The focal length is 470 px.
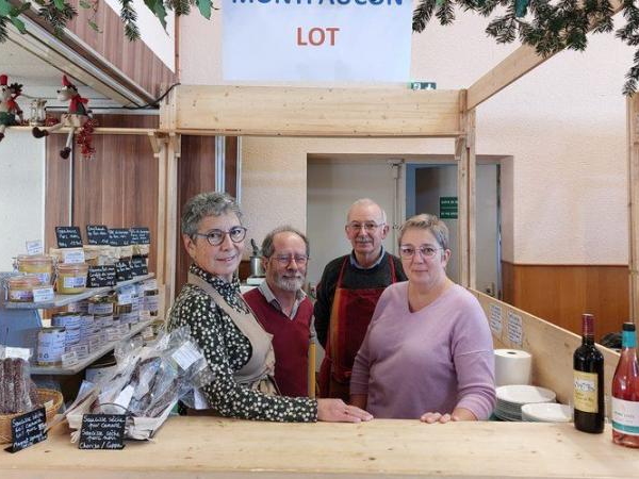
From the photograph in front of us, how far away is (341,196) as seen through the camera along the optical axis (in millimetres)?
4936

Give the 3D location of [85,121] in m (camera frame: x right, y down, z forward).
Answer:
(-1.64, -0.83, 3.28)

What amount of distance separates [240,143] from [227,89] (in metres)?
1.45

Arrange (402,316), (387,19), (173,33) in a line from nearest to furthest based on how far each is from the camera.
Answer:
1. (387,19)
2. (402,316)
3. (173,33)

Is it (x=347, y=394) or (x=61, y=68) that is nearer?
(x=347, y=394)

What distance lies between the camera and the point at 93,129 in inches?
130

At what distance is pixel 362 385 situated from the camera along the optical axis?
1761mm

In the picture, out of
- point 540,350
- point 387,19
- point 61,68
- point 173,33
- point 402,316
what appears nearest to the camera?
point 387,19

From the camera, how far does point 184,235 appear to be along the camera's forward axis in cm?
139

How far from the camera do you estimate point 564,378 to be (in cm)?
191

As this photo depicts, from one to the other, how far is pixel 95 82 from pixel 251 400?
2.99 metres

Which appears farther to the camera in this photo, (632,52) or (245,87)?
(632,52)

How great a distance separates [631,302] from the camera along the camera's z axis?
11.1 feet

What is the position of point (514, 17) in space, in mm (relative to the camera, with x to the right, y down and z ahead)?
(479, -545, 1156)

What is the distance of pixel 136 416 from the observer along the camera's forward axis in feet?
3.42

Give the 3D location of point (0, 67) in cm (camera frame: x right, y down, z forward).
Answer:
(-226, -122, 330)

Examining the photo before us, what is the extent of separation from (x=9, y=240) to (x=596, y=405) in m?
4.55

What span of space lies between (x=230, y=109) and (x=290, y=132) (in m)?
0.43

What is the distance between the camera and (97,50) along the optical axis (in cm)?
278

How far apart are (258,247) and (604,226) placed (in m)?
3.42

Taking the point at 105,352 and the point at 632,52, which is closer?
the point at 105,352

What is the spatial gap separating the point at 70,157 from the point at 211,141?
4.09ft

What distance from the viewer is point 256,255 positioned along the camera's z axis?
4.15 m
